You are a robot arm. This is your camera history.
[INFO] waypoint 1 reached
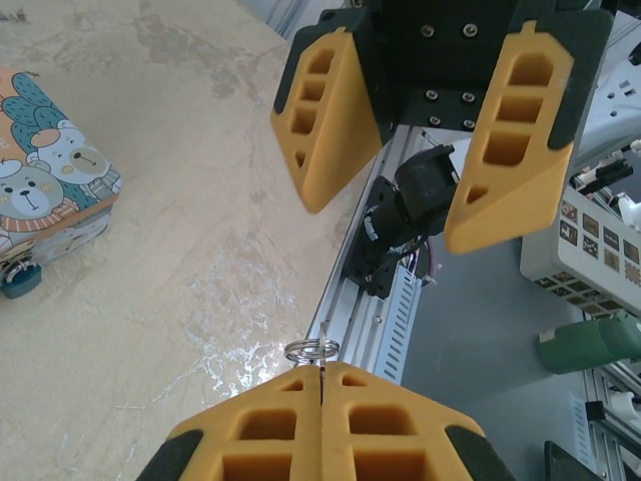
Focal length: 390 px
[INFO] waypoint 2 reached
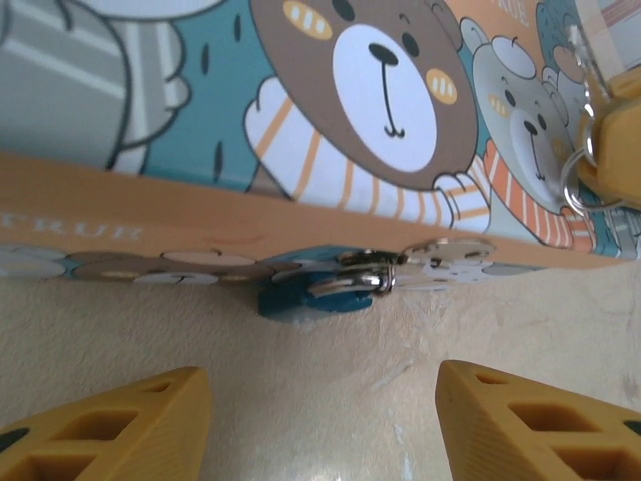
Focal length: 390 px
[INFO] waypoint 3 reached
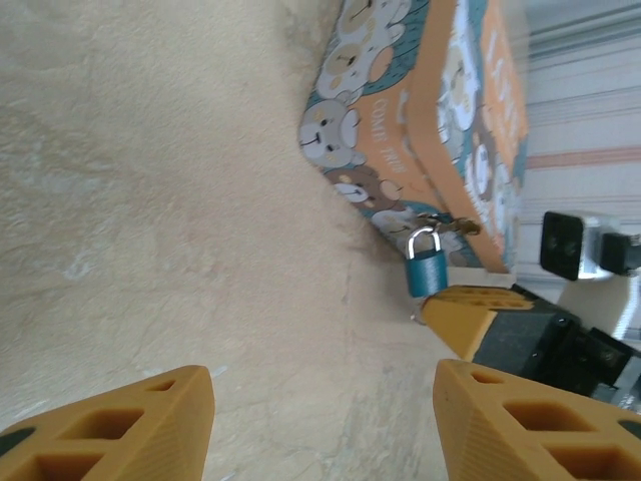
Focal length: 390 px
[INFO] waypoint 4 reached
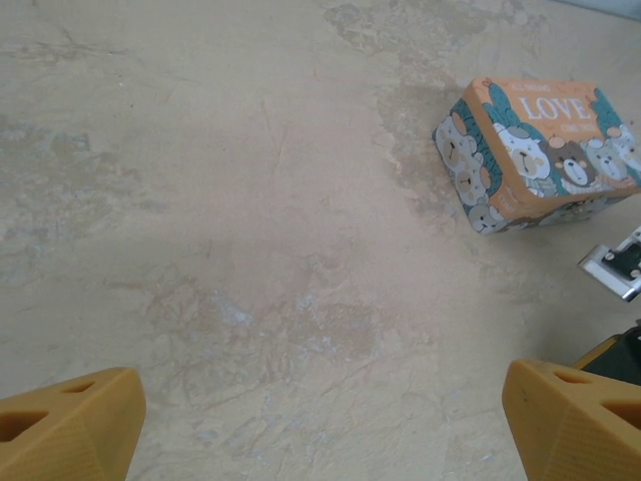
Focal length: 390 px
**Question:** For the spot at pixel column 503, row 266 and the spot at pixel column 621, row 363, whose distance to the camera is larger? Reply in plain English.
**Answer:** The spot at pixel column 503, row 266 is more distant.

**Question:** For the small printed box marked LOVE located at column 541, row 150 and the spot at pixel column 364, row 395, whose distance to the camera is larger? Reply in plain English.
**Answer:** The small printed box marked LOVE located at column 541, row 150.

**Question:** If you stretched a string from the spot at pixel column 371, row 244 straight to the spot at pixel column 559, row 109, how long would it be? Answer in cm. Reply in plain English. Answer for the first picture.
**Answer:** It's about 41.7 cm.

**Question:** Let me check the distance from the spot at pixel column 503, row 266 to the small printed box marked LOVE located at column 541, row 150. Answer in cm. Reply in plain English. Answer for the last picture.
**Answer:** The distance is about 10.7 cm.

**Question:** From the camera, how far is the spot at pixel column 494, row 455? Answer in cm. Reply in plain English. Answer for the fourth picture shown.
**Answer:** 28.3 cm, roughly.

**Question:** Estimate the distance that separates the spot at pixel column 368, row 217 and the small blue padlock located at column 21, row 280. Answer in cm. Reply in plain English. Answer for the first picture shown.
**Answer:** I get 38.1 cm.

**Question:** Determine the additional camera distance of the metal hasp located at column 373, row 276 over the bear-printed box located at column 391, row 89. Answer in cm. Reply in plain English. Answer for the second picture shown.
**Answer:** About 2.1 cm further away.

